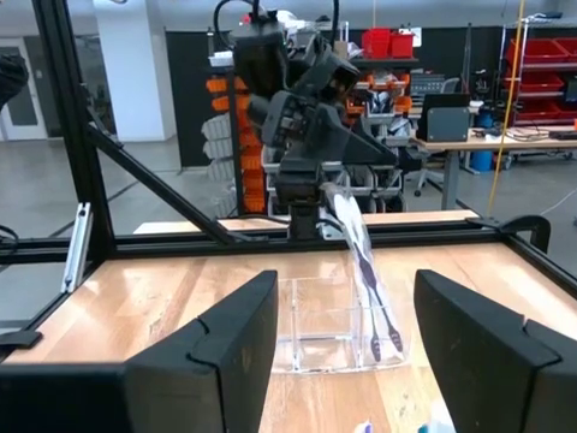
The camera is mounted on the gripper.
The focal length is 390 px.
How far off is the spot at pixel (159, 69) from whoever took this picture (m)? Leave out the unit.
4.710
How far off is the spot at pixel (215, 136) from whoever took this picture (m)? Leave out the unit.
2.683
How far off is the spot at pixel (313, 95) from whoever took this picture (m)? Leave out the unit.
0.441
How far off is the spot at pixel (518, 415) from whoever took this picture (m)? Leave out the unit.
0.060
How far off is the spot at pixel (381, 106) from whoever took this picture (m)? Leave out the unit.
2.095
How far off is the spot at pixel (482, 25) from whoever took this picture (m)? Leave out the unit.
4.276
